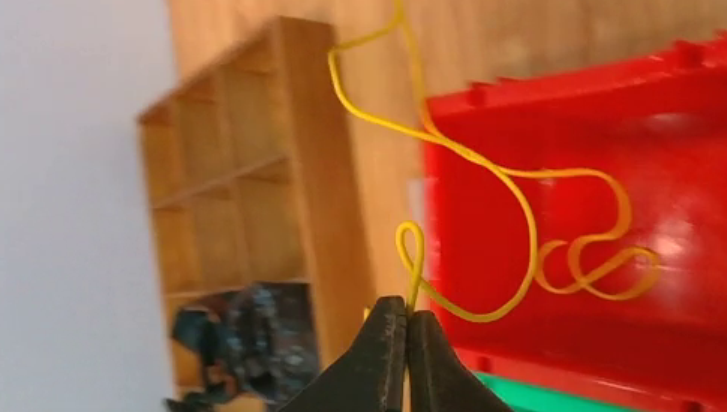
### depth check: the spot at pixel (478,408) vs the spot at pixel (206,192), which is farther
The spot at pixel (206,192)

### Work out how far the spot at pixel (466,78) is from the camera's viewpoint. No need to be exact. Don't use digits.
Thirty-seven centimetres

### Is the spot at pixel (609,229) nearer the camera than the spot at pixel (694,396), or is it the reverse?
The spot at pixel (694,396)

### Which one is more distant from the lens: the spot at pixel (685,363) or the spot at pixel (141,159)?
The spot at pixel (141,159)

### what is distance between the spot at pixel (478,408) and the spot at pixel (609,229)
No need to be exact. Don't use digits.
Twenty-four centimetres

